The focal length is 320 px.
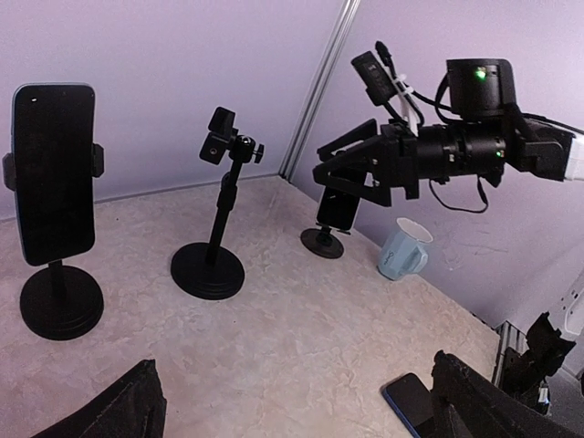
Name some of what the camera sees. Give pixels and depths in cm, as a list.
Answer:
- phone (55, 173): 20.2 cm
- stand (208, 269): 45.5 cm

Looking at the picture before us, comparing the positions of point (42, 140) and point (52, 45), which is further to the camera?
point (52, 45)

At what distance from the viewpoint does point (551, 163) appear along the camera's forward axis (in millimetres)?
238

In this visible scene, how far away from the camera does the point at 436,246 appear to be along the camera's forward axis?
733mm

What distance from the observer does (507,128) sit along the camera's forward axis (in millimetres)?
261

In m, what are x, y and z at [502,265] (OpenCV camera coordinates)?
(0.486, 0.108, 0.636)

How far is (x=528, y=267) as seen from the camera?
1.955ft

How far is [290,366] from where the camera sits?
0.379 meters

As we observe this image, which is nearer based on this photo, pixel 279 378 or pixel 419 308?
pixel 279 378

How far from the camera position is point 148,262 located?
44.2 centimetres

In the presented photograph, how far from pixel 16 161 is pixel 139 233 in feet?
1.069

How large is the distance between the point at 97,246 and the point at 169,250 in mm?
116

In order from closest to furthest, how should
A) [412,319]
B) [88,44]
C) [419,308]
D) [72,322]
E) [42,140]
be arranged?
[42,140]
[72,322]
[88,44]
[412,319]
[419,308]

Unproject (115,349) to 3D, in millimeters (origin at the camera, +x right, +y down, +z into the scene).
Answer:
(-201, 146, 307)

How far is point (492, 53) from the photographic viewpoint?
547mm

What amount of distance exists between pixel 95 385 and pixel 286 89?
735 mm

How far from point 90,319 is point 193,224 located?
279 mm

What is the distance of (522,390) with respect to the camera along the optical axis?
41.6 centimetres
